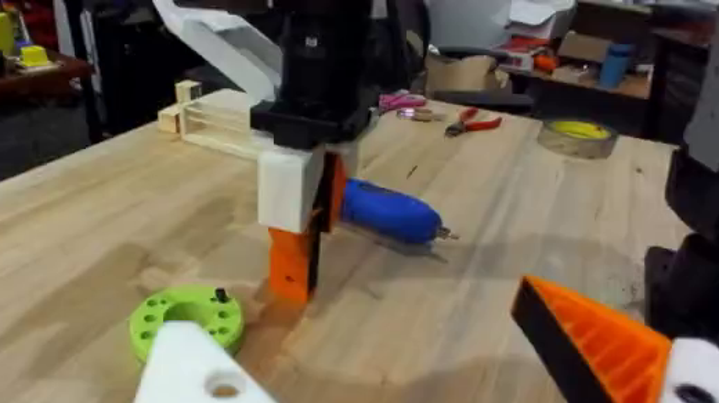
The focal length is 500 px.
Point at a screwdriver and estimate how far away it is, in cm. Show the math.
Position in the image: (380, 209)
Opposite edges: (392, 237), (406, 195)
Size in the image = √((406 − 392)² + (237 − 195)²) = 44 px
Actual size ≈ 4.5 cm
Depth = focal length × actual size / size in the image = 500 × 4.5 / 44 = 51.1 cm
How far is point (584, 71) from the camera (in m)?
2.38
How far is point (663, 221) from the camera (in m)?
0.59
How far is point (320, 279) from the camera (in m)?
0.47
